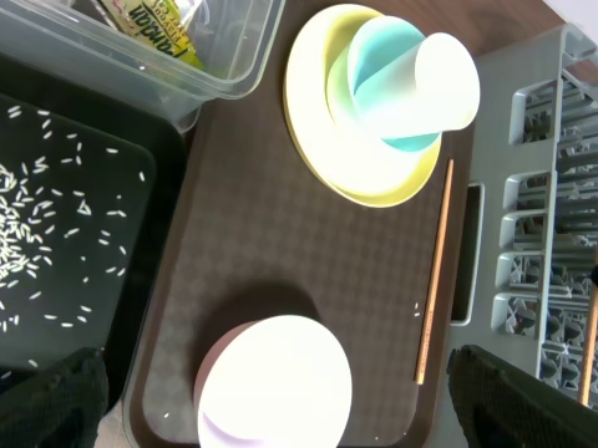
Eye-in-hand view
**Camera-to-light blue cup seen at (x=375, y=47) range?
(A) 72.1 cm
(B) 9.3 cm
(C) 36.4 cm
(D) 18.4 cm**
(C) 36.4 cm

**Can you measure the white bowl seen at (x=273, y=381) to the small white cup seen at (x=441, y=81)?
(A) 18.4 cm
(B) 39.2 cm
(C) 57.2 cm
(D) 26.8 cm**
(D) 26.8 cm

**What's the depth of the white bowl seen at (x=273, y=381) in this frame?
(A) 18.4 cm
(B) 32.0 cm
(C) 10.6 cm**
(B) 32.0 cm

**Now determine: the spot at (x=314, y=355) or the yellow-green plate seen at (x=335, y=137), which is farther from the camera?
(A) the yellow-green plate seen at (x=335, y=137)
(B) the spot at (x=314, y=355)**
(A) the yellow-green plate seen at (x=335, y=137)

